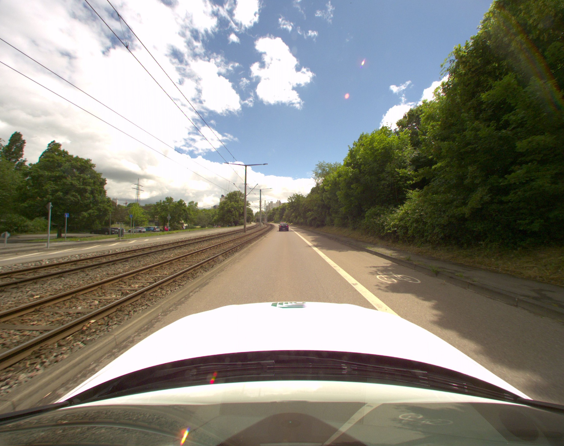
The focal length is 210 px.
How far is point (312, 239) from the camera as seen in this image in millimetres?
18783

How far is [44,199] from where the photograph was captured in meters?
26.2

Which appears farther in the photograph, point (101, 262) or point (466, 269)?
point (101, 262)

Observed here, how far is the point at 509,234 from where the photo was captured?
19.8 ft

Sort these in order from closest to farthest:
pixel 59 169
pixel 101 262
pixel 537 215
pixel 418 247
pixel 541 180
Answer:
pixel 541 180 → pixel 537 215 → pixel 101 262 → pixel 418 247 → pixel 59 169

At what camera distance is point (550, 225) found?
532cm

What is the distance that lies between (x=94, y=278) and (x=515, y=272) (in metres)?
11.2

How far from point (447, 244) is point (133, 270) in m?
11.8

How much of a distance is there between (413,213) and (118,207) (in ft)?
220

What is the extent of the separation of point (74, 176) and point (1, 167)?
8.54 meters

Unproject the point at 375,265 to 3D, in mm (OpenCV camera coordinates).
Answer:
(3264, 1464, 7325)

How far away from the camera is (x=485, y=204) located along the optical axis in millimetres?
6402

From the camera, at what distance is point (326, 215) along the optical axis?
31.5 metres

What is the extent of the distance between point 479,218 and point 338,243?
9108 mm

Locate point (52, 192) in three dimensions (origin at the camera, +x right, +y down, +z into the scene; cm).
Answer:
(-2701, -349, 2547)

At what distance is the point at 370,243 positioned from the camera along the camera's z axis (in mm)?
13107

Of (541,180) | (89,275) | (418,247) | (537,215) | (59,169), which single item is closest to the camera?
(541,180)

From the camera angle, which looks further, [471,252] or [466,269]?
[471,252]

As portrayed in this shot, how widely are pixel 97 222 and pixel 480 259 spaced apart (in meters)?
42.1

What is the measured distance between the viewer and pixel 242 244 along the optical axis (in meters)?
15.9

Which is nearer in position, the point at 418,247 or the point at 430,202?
the point at 430,202

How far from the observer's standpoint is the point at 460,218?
764 centimetres

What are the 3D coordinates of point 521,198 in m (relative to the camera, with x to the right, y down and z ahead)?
(6.37, -0.64, 5.49)
